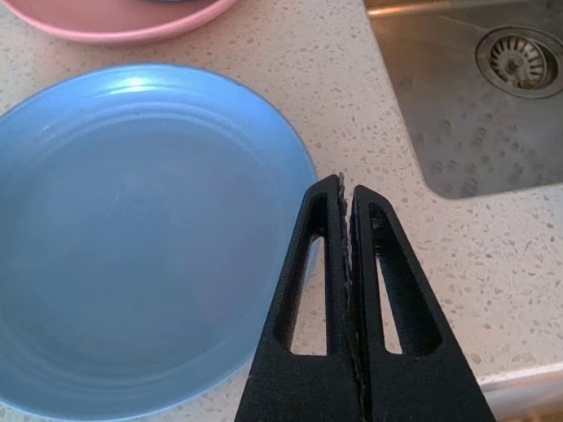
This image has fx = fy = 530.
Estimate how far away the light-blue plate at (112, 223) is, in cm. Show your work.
True span ≈ 20.4 cm
Opposite edges: (43, 416), (169, 65)
Span in pixels = sqrt((169 - 43)^2 + (416 - 65)^2) = 373 px
Distance = focal length * true span / span in pixels = 530 * 20.4 / 373 = 29.0 cm
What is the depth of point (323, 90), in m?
0.349
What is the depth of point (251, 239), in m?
0.290
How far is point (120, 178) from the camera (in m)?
0.310
